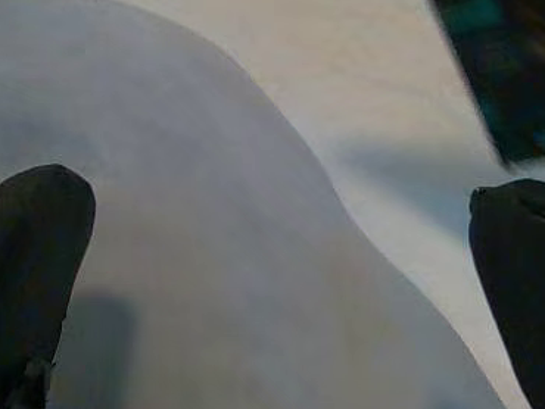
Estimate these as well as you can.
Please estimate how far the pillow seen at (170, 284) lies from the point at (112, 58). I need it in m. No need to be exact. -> 0.11 m
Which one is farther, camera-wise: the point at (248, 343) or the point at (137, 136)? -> the point at (137, 136)
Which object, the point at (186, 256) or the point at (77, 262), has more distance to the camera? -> the point at (186, 256)
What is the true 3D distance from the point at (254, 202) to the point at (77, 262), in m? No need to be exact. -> 0.09 m
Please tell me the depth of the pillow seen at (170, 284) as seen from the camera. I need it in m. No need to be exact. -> 0.15 m
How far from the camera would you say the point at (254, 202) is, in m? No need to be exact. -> 0.19 m
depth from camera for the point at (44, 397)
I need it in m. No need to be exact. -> 0.08 m
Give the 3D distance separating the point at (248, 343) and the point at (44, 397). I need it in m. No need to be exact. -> 0.07 m
